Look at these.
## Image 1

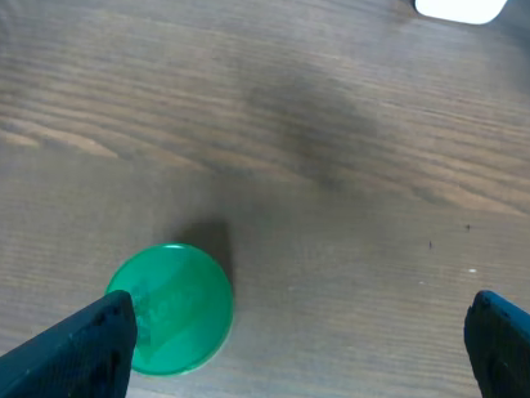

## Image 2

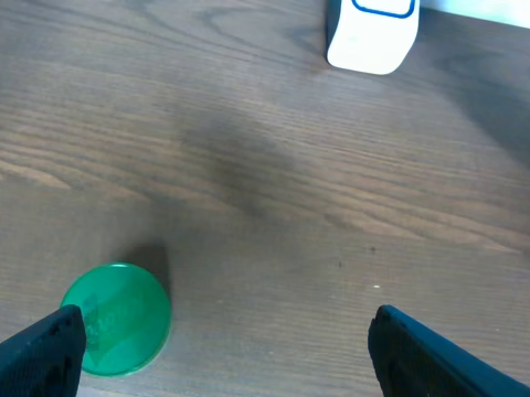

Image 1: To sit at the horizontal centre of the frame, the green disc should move right.
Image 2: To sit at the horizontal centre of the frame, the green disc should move right.
